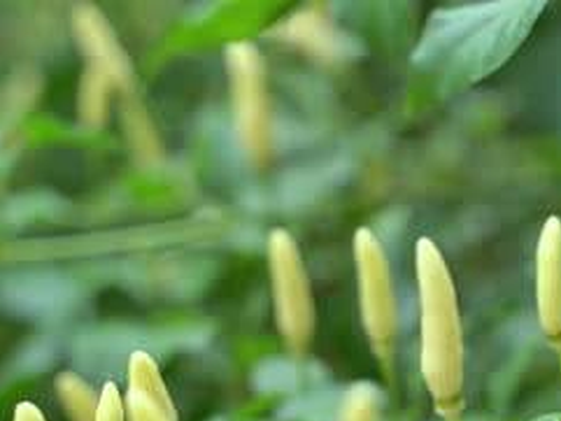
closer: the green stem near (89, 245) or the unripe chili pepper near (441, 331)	the unripe chili pepper
